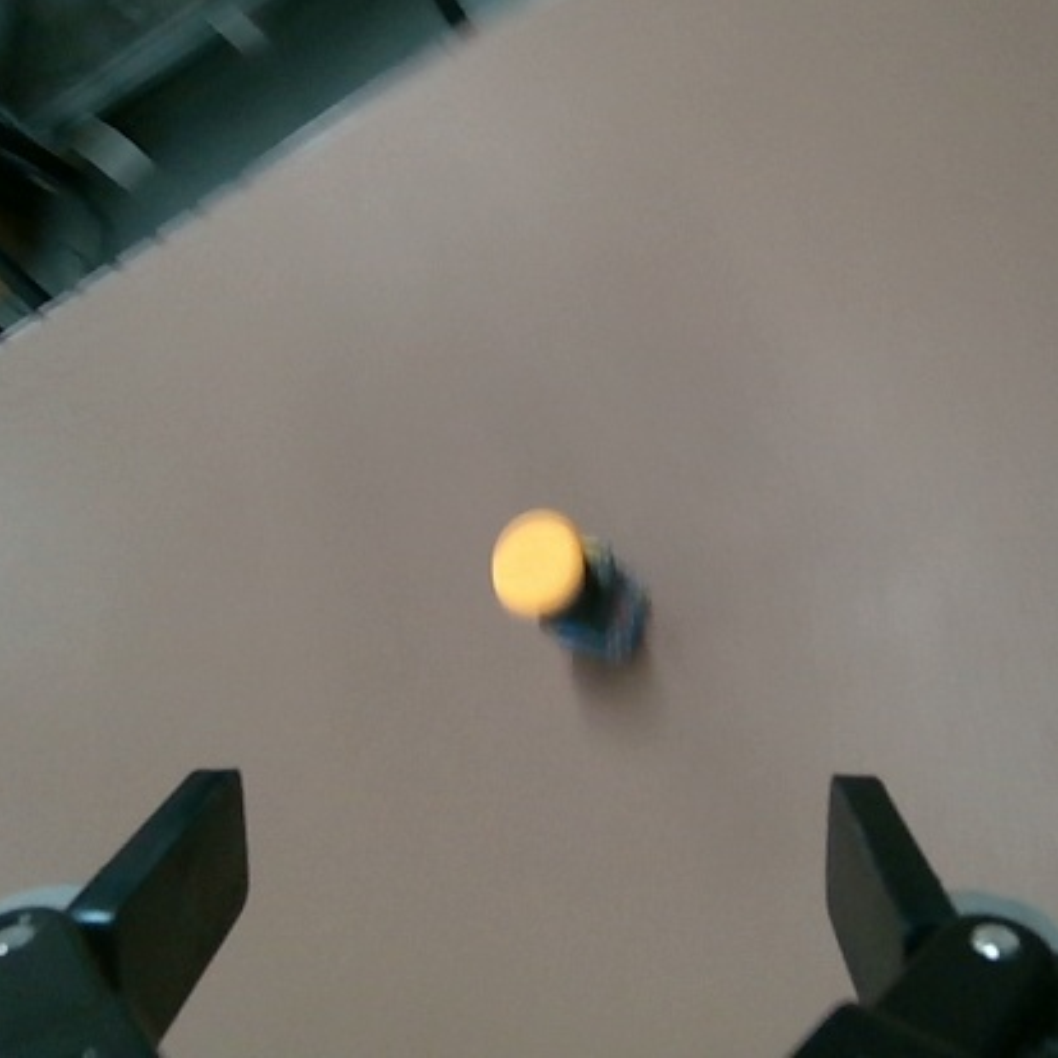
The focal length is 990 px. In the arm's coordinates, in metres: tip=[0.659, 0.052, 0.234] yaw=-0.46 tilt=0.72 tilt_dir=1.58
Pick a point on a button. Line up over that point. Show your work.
Button: pixel (571, 589)
Spot straight below the gripper: (824, 942)
Gap right in the image ≈ -0.064 m
Gap up in the image ≈ 0.118 m
Image right, in the arm's axes = (cos(yaw), sin(yaw)) = (cos(-0.46), sin(-0.46)) = (0.896, -0.444)
Image up, in the arm's axes = (-sin(yaw), cos(yaw)) = (0.444, 0.896)
Move = gap right × image right + gap up × image up = -0.064 × (0.896, -0.444) + 0.118 × (0.444, 0.896) = (-0.005, 0.134) m
Target = tip + move = (0.659, 0.052) + (-0.005, 0.134) = (0.654, 0.186) m
Length of the move = √((-0.005)² + 0.134²) = 0.134 m
Lined up already (within 0.02 m)? 0.134 ≥ 0.02, so no
